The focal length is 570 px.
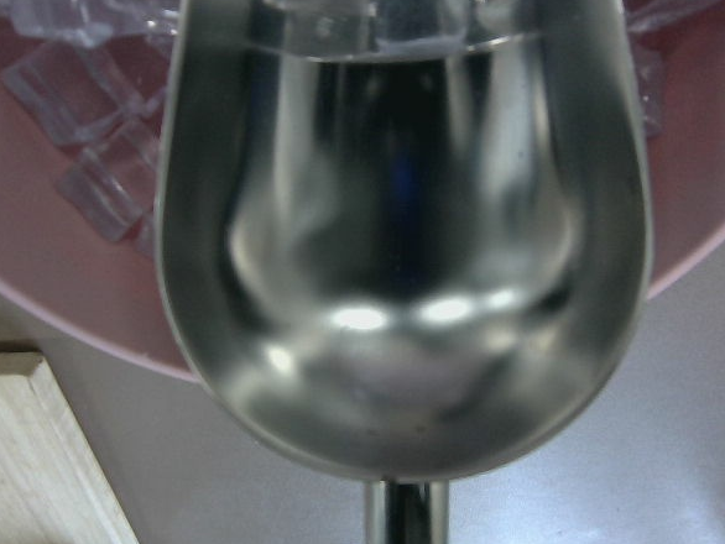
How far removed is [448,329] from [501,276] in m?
0.016

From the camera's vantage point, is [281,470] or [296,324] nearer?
[296,324]

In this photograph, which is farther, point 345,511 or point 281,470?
point 345,511

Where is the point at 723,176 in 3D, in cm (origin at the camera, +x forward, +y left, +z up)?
(13.0, -8.1, 2.2)

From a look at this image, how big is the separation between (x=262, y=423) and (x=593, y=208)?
0.264 ft

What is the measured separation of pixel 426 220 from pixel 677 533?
0.353 meters

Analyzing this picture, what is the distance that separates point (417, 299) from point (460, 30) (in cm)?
5.8

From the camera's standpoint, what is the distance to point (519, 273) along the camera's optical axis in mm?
122

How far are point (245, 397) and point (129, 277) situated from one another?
58 mm

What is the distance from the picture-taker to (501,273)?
0.122 m

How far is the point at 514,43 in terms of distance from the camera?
122 mm

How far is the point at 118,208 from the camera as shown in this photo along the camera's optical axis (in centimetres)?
15.1

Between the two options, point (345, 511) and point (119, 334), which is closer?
point (119, 334)

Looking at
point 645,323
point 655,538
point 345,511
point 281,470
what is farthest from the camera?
point 655,538

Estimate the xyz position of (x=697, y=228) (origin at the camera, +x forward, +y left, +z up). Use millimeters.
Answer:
(132, -76, 10)

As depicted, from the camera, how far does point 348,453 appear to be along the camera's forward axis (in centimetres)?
11.1

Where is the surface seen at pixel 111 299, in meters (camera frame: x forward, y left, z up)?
(0.145, 0.064, -0.007)

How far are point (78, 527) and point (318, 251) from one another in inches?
11.30

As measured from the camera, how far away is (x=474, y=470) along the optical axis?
110 mm

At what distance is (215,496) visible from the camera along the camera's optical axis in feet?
1.090

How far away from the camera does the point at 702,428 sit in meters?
0.309

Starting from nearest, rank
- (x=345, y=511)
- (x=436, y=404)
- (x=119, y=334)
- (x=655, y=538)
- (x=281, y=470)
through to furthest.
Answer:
1. (x=436, y=404)
2. (x=119, y=334)
3. (x=281, y=470)
4. (x=345, y=511)
5. (x=655, y=538)

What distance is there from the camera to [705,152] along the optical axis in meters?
0.135
